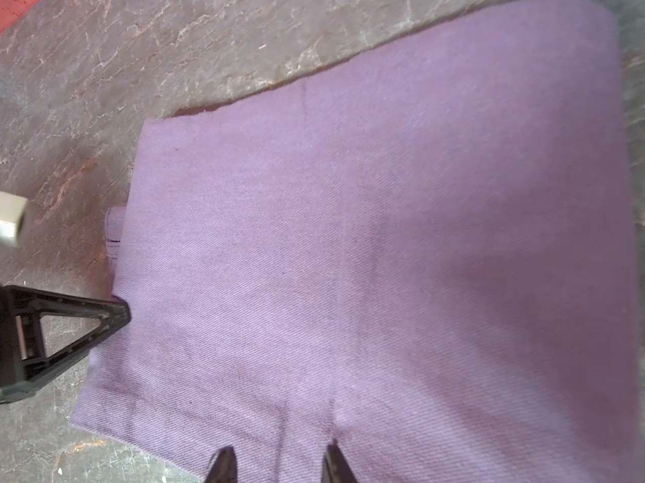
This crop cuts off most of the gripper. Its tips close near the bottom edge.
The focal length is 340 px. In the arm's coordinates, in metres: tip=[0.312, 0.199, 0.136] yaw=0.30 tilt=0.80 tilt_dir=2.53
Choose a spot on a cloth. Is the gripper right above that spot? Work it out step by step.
Cloth: at (377, 282)
Spot straight below the gripper: (366, 411)
Offset right in the image: about 0.006 m
Offset up in the image: about 0.057 m
Image right, in the arm's axes = (cos(yaw), sin(yaw)) = (cos(0.30), sin(0.30)) = (0.955, 0.296)
Image up, in the arm's axes = (-sin(yaw), cos(yaw)) = (-0.296, 0.955)
Move = offset right * image right + offset up * image up = 0.006 * (0.955, 0.296) + 0.057 * (-0.296, 0.955) = (-0.011, 0.056) m
Goal = tip + move = (0.312, 0.199) + (-0.011, 0.056) = (0.301, 0.255) m
Distance to move = sqrt((-0.011)^2 + 0.056^2) = 0.057 m
Lined up (within 0.02 m)? 0.057 >= 0.02, so no
